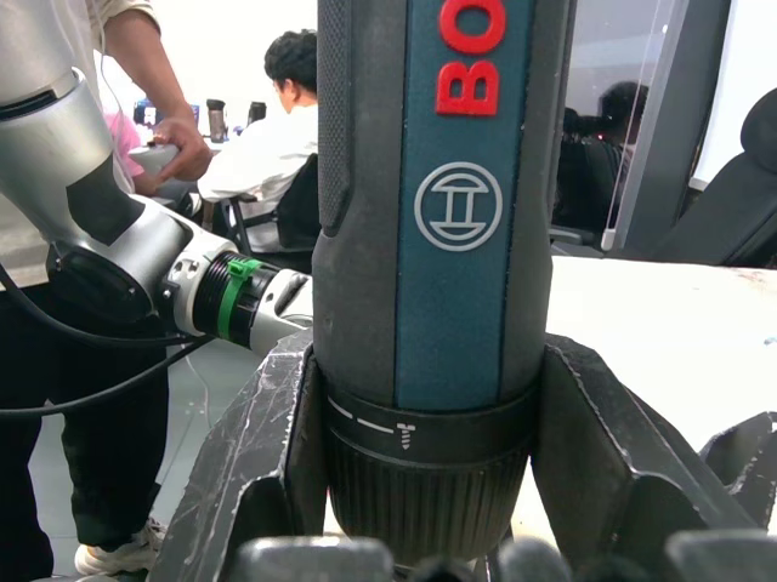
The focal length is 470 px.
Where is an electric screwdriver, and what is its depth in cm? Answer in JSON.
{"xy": [441, 91], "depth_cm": 5.9}
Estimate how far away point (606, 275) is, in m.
0.646
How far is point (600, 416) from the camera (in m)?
0.063
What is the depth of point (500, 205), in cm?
6.4
